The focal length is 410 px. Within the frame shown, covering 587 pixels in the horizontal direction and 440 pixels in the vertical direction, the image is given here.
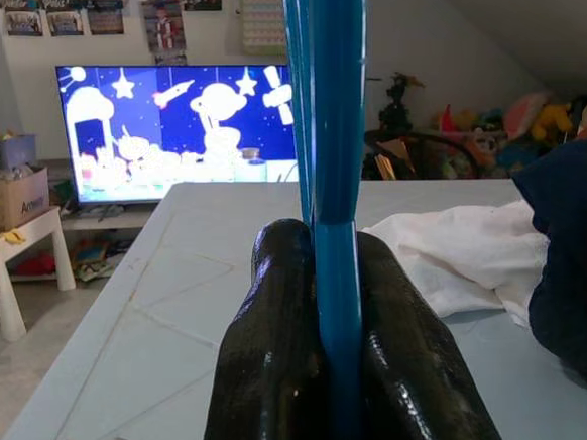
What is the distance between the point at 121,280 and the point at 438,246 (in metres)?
0.288

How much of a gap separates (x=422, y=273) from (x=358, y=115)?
1.002 ft

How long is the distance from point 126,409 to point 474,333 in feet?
0.767

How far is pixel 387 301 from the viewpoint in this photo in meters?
0.066

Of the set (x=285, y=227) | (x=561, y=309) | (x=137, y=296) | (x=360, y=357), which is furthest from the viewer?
(x=137, y=296)

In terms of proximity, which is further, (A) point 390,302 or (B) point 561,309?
(B) point 561,309

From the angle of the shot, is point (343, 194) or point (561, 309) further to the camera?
point (561, 309)

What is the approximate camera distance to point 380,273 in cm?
7.2

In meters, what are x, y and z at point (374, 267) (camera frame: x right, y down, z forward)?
(0.015, 0.009, 0.073)

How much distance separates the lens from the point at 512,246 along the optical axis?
0.332 metres

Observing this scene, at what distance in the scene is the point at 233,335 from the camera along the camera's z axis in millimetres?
64

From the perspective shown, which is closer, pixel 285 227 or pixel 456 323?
pixel 285 227

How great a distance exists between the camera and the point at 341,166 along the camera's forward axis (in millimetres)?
61

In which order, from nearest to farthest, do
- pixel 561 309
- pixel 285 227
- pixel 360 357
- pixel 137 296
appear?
pixel 360 357 → pixel 285 227 → pixel 561 309 → pixel 137 296

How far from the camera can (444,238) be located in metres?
0.364

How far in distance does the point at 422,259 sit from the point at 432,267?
0.039 ft

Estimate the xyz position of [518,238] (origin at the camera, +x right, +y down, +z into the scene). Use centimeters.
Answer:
(18.1, 1.5, 32.6)

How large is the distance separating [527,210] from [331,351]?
1.039ft

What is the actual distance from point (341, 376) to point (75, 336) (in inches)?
11.41

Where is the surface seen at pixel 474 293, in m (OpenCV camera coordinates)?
(0.146, 0.059, 0.329)

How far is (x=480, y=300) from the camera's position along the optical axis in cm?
32.3

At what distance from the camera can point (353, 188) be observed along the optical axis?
0.062 m

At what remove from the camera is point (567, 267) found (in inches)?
10.18
